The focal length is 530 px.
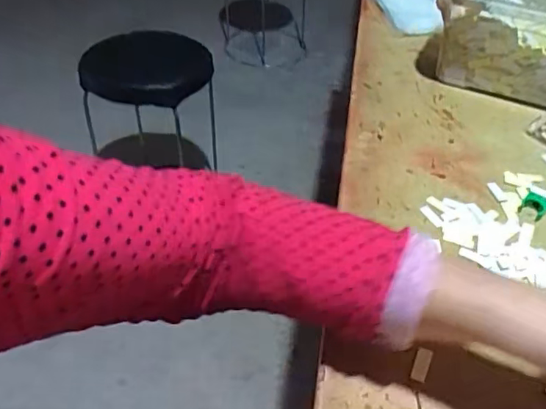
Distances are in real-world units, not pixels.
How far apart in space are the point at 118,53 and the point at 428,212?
2.907 ft

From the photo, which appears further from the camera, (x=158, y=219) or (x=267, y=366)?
(x=267, y=366)

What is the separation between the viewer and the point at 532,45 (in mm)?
609

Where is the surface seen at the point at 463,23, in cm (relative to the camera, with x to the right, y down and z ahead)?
(23.1, -21.8, 62.3)

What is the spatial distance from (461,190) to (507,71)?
0.678ft

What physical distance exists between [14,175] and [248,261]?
0.481 feet

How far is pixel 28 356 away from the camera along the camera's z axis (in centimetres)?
113.9

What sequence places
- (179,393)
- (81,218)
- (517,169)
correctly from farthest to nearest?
(179,393) → (517,169) → (81,218)

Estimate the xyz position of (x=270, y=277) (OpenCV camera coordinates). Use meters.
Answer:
(0.000, 0.046, 0.338)

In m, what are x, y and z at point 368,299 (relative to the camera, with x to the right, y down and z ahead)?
(0.059, 0.058, 0.320)

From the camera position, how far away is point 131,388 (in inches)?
44.13

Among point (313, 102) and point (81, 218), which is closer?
point (81, 218)

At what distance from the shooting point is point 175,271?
309mm

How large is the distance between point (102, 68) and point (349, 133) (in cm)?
75.4

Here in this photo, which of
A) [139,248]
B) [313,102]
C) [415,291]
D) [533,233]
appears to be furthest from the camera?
[313,102]

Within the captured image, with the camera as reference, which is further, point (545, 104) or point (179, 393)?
point (179, 393)

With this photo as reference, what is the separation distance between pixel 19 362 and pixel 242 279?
3.168 ft

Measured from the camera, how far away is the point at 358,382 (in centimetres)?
37.3

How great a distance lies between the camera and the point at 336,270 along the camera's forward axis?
1.070 ft

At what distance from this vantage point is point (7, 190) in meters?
0.227

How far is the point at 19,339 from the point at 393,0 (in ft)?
2.388

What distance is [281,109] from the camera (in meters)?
1.862

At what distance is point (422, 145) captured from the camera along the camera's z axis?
587 millimetres
